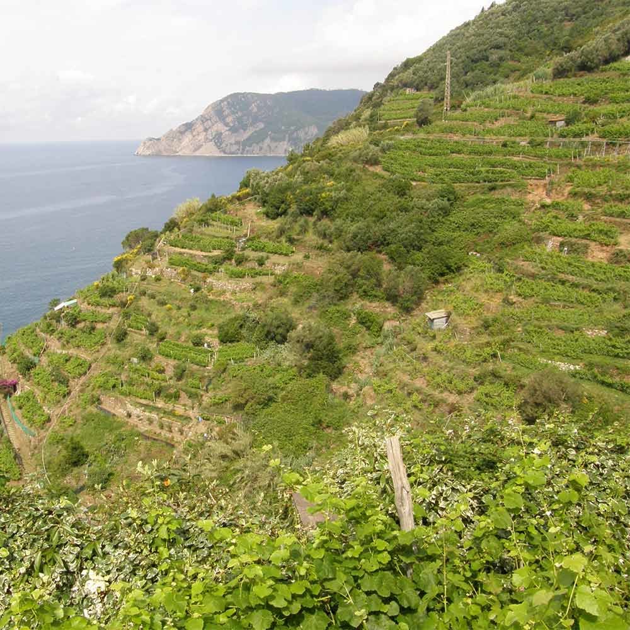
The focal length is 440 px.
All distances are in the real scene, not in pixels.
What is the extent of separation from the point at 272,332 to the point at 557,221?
15.5 m

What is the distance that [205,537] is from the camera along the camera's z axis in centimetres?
428

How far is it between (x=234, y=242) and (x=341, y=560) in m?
28.2

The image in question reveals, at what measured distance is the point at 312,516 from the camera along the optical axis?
196 inches

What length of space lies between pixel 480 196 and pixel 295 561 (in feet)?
89.4

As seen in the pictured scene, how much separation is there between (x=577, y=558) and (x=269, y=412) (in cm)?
1629

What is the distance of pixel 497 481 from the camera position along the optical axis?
4.73m

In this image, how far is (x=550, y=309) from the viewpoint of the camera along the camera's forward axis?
1850 centimetres

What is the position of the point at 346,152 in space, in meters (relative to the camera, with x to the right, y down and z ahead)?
(2.75, -14.00, 38.09)

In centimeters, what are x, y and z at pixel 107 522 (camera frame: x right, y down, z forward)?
(-212, 212, 450)

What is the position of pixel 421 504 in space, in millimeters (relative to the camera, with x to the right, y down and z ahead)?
(1075, 1907, 4445)

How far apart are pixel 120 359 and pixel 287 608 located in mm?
23614

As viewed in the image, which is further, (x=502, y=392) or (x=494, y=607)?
(x=502, y=392)

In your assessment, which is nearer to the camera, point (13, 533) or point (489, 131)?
point (13, 533)

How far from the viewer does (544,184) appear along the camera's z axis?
2555 cm

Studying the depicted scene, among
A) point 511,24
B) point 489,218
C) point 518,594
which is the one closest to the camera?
point 518,594

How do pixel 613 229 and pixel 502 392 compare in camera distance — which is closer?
pixel 502 392

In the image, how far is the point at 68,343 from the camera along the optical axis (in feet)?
86.5

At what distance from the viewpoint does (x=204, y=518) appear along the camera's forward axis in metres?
4.66

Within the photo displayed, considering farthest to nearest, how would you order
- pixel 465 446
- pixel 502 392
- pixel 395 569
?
1. pixel 502 392
2. pixel 465 446
3. pixel 395 569

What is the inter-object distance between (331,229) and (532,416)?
18.0m

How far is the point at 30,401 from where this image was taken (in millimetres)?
24297

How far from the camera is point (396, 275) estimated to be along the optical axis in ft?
77.3
